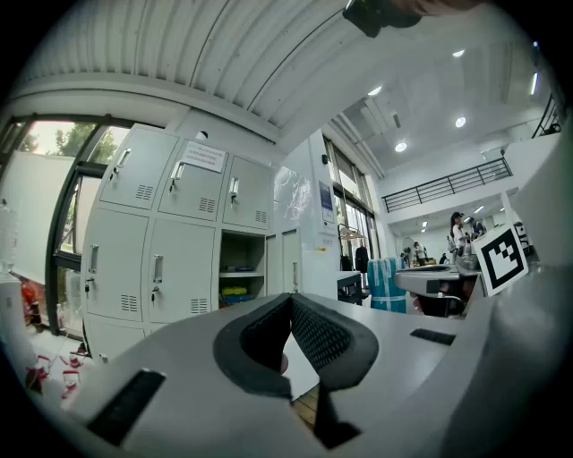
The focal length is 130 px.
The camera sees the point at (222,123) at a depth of 1.1 meters.
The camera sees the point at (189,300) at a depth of 0.4 meters.
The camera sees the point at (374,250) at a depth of 4.5 meters.
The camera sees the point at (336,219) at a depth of 2.2 meters.
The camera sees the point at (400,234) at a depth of 5.5 meters.
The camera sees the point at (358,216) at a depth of 3.9 meters.
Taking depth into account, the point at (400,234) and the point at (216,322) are 7.8 meters apart.
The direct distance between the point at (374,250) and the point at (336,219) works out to 3.5 meters.
